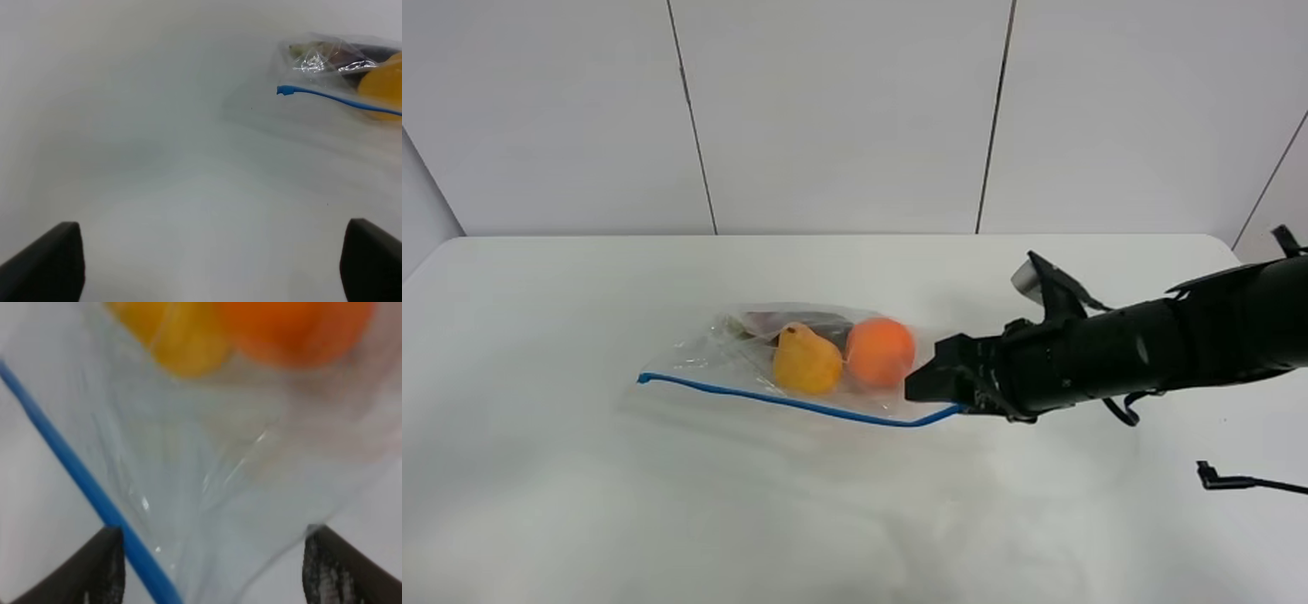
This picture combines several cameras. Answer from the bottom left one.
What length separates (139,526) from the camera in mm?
294

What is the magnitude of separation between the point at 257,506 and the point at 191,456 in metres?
0.062

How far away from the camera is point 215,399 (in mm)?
264

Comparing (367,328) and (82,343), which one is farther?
(82,343)

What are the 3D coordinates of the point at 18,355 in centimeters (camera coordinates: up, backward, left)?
(10.8, -42.4, 20.2)

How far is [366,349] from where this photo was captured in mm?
206

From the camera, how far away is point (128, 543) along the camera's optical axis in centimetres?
30.0

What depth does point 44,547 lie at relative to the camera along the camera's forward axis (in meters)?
0.364

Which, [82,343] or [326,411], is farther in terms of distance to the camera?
[82,343]

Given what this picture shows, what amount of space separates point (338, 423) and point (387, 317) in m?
0.059

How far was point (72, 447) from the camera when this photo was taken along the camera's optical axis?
35.3 centimetres

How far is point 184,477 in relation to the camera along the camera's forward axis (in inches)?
10.75

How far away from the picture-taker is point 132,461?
30.5cm

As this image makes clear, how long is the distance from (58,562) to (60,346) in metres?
0.208

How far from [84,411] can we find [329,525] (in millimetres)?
237

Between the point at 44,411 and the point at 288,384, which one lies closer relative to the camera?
the point at 288,384

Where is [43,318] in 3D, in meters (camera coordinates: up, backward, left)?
(0.140, -0.402, 0.165)

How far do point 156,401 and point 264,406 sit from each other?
0.094 meters

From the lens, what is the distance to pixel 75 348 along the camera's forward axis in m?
0.365

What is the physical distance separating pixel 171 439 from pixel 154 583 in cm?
10.8

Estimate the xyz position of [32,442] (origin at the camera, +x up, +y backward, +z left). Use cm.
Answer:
(1.0, -39.4, 17.4)
